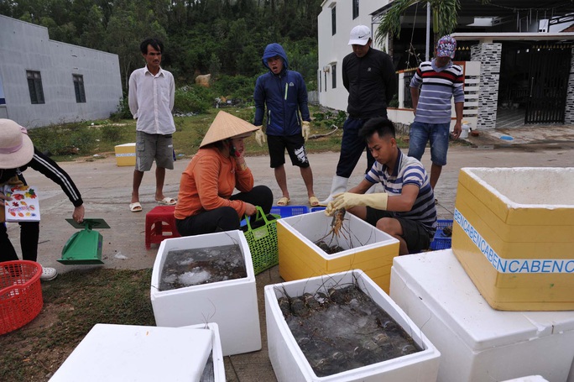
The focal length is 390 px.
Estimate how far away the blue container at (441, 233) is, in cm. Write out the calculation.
Endpoints: (442, 219), (440, 250)
Physical span ≈ 23.7 cm
Span in pixels = √((442 - 440)² + (250 - 219)²) = 31 px
Depth = focal length · physical span / span in pixels = 390 · 23.7 / 31 = 298.2 cm
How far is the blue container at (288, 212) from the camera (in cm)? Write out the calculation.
Endpoints: (270, 212), (310, 211)
Physical span ≈ 37.8 cm
Span in pixels = √((310 - 270)² + (212 - 211)²) = 40 px
Depth = focal length · physical span / span in pixels = 390 · 37.8 / 40 = 368.5 cm
